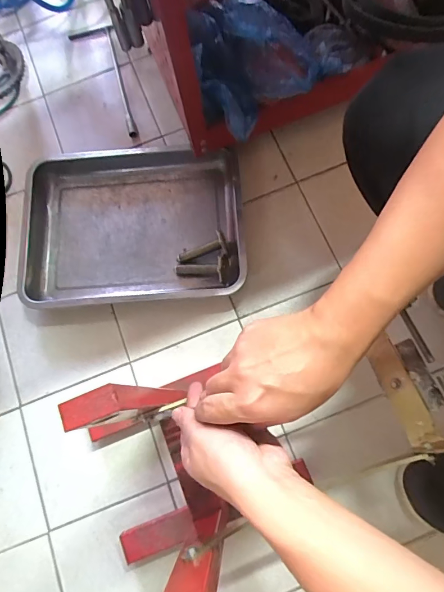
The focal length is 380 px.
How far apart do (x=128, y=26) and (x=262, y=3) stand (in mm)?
210

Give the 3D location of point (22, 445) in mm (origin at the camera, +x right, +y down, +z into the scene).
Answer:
(-320, 241, 612)

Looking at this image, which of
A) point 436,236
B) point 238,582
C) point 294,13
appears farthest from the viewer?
point 294,13

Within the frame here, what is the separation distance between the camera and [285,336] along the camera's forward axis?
28.4 centimetres

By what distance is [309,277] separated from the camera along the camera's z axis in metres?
0.657

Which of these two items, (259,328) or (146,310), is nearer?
(259,328)

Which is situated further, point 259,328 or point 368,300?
point 259,328

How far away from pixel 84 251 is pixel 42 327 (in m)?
0.148

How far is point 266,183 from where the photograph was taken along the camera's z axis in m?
0.734

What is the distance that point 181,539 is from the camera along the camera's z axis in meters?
0.552

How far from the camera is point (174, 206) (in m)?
0.702

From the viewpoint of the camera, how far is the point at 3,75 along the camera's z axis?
757mm

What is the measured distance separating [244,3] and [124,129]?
0.988 ft

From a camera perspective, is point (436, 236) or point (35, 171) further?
point (35, 171)

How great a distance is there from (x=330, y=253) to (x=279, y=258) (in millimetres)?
89

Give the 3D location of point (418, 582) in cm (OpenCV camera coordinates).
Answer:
(10.7, 15.5, 20.6)

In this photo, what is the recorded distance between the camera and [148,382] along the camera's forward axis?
0.631 meters

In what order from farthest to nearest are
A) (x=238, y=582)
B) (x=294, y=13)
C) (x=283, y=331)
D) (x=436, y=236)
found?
(x=294, y=13) → (x=238, y=582) → (x=283, y=331) → (x=436, y=236)

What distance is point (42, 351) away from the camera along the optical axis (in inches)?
25.39

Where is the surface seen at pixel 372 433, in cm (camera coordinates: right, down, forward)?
(23.8, 21.8, 60.1)

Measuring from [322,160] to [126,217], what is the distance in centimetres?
37.8

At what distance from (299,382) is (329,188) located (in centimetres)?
50.9

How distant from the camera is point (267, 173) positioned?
2.390 ft
